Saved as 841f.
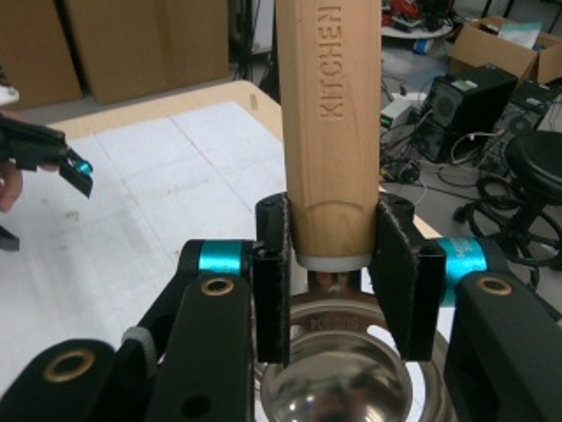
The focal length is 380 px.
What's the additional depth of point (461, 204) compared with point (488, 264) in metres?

1.50 m

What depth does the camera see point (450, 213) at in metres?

1.53 m

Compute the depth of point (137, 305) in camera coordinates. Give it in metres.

0.42 m

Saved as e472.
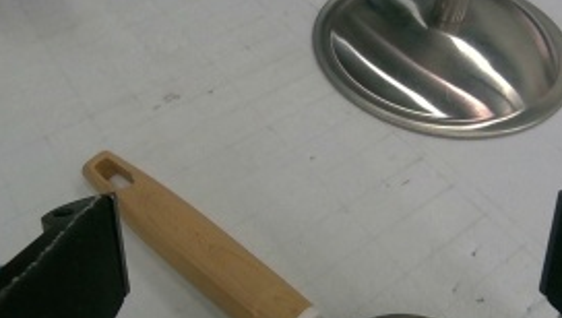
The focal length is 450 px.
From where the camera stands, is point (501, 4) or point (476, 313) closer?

point (476, 313)

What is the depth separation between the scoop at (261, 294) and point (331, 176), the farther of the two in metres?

0.06 m

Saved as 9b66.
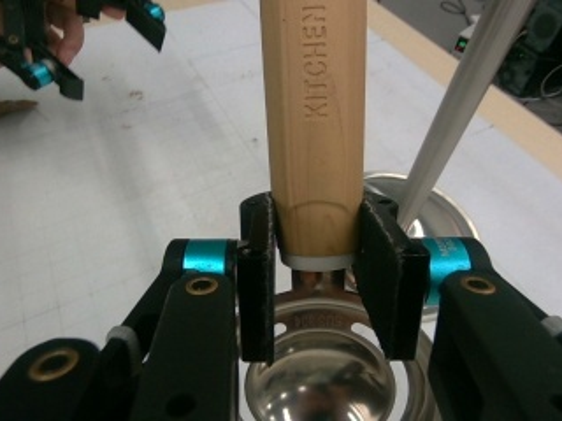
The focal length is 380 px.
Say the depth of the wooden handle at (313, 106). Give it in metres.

0.08 m

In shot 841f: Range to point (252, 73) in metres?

2.03 m

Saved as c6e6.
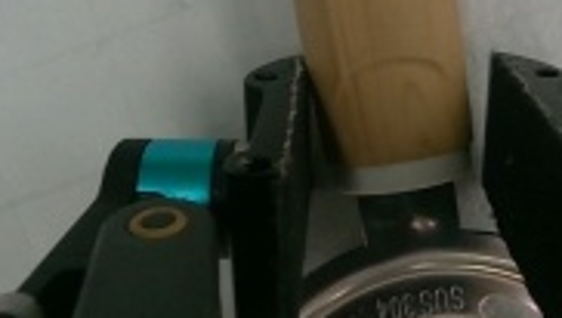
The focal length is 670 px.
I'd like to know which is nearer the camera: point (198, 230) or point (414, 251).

point (198, 230)

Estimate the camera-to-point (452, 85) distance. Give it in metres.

0.08 m

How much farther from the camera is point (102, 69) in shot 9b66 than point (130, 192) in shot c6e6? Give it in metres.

0.39 m

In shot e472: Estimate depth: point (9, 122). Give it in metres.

0.23 m

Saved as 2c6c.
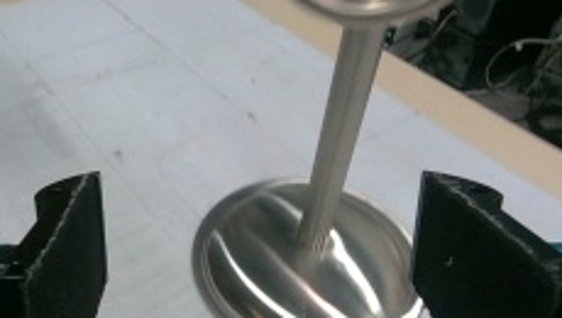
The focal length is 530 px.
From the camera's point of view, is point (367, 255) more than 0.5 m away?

no

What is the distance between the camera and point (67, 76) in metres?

0.48 m

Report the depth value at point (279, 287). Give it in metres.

0.32 m

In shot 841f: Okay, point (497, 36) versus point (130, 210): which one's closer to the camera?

point (130, 210)

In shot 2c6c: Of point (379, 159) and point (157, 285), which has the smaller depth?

point (157, 285)

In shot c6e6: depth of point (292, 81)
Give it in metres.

0.08 m

